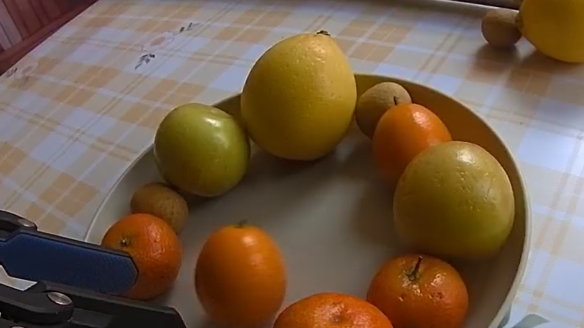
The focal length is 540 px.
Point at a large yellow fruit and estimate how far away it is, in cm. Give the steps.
Pixel: (297, 101)
Edges: (274, 45), (323, 155)
Size in pixels = sqrt((323 - 274)**2 + (155 - 45)**2) = 120 px
Physical size ~ 5.8 cm
Depth = focal length * physical size / size in pixels = 540 * 5.8 / 120 = 26.1 cm
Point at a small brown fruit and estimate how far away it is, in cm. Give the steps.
Pixel: (385, 94)
Edges: (357, 123), (401, 85)
Size in pixels = sqrt((401 - 357)**2 + (123 - 85)**2) = 58 px
Physical size ~ 2.9 cm
Depth = focal length * physical size / size in pixels = 540 * 2.9 / 58 = 27.0 cm
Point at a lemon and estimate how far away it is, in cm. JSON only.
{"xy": [572, 17], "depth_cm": 26.4}
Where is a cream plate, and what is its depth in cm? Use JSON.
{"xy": [324, 211], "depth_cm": 25.0}
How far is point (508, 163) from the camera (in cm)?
21.4
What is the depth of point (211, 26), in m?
0.424
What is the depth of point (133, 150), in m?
0.327
